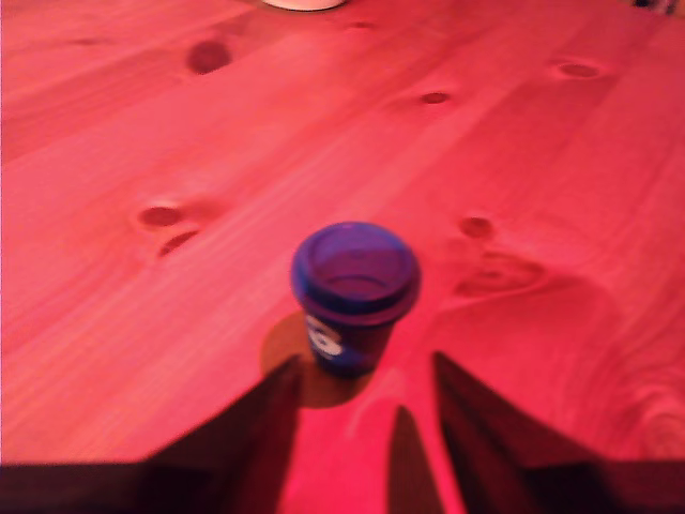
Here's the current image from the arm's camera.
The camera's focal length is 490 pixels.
Question: what depth is the capsule at [353, 291] at
Answer: About 119mm.

Question: Could you check which is nearer to the camera, point [192, 205] or point [487, 49]?
Answer: Point [192, 205].

Question: Q: distance between point [192, 205] and the capsule at [353, 291]?
Answer: About 107mm.

Question: Please tell me whether point [589, 196] or point [477, 18] is farther from the camera.
Answer: Point [477, 18].

Question: Estimate the camera's range to point [416, 65].
Answer: About 300mm.

